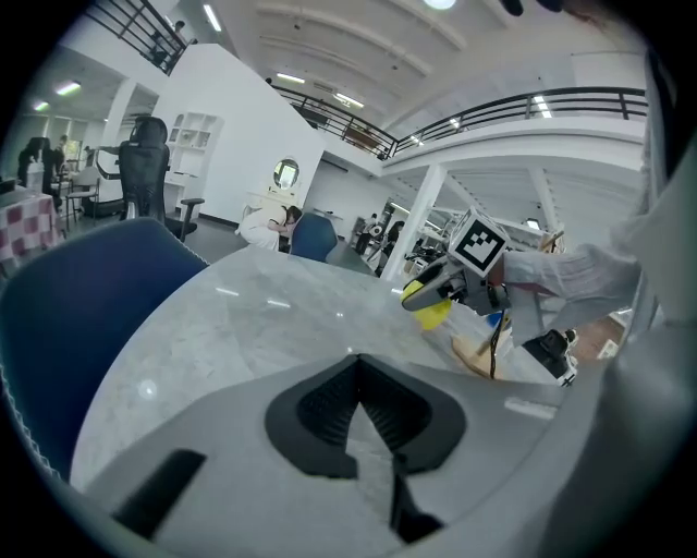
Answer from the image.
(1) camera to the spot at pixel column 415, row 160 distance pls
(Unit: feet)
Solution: 9.7
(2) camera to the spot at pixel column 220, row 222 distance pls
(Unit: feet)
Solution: 8.5
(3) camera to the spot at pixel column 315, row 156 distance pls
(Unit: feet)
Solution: 8.7
